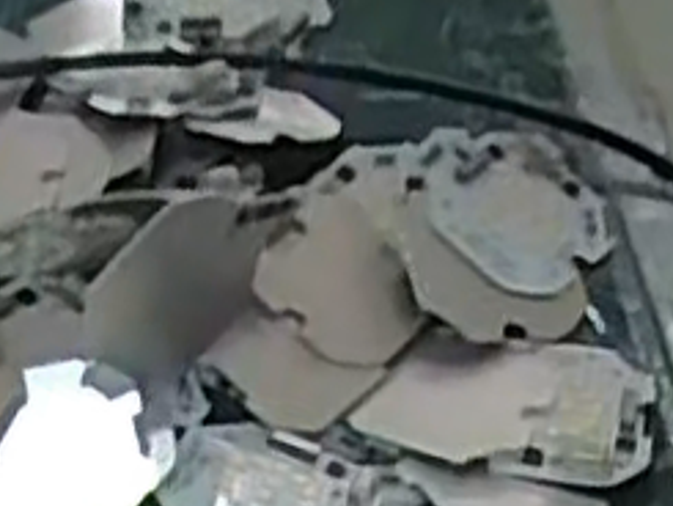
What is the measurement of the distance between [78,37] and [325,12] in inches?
2.97

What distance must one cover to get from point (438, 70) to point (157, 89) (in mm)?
84

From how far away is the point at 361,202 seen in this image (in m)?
0.444

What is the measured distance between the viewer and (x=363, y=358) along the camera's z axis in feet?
1.329

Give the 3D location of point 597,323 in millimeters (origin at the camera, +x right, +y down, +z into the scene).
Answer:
(67, 18, 423)

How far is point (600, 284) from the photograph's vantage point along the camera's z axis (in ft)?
1.416

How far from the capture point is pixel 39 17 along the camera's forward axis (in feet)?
1.616

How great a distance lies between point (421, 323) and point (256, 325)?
4.6cm

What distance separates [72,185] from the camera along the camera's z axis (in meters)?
0.414

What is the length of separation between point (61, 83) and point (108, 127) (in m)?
0.026

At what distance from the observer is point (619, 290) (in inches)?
16.95

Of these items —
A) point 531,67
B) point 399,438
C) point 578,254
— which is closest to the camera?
point 399,438

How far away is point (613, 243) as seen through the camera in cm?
43.9

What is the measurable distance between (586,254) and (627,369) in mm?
41

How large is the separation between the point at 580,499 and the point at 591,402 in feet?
0.092

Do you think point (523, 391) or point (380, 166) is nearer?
point (523, 391)

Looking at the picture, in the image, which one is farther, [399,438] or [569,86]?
[569,86]

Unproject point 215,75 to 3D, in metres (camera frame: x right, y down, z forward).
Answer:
(-0.034, -0.050, 0.462)

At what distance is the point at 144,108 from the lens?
45.0cm

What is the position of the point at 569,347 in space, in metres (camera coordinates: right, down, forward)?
(0.060, 0.024, 0.420)

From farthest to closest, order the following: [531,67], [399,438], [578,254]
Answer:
1. [531,67]
2. [578,254]
3. [399,438]

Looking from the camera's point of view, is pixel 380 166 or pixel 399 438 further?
pixel 380 166

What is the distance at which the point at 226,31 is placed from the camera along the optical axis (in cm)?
49.2
